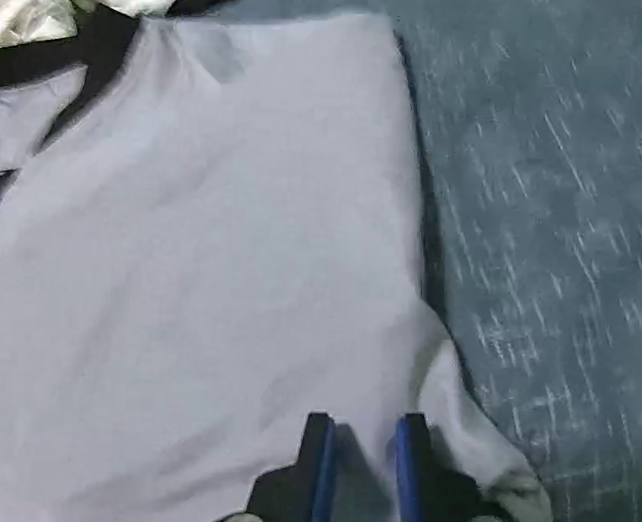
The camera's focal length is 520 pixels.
Of the surface at (x=120, y=199) and the surface at (x=574, y=43), the lower depth value goes to the surface at (x=120, y=199).
The distance from the camera to the surface at (x=2, y=71) comes out to 33 cm.
The z-distance from the camera to the jacket seen at (x=157, y=243) is 17 cm.
Judging by eye, the surface at (x=324, y=298) is 14 cm from the camera.
The distance from the surface at (x=120, y=199) to the jacket seen at (x=157, y=243) is 4 cm.
Between the surface at (x=21, y=216) and the surface at (x=569, y=3), the more distant from the lens is the surface at (x=569, y=3).
